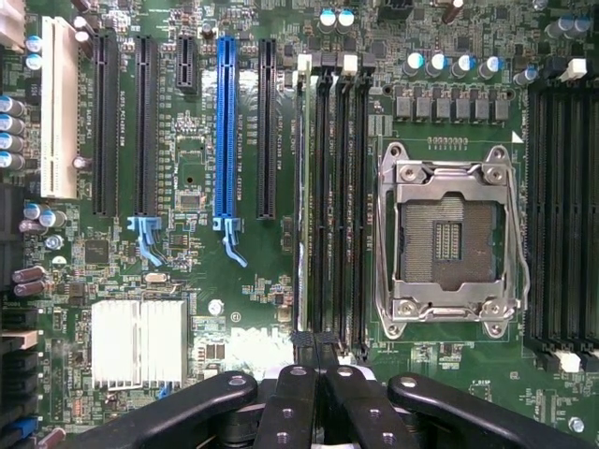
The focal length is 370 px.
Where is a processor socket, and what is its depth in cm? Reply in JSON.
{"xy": [448, 241], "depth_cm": 19.4}
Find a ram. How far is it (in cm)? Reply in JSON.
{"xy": [301, 196], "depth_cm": 19.1}
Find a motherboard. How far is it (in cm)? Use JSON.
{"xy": [234, 309], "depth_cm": 19.3}
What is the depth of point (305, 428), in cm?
7.8
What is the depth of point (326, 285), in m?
0.19
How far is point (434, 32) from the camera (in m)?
0.20
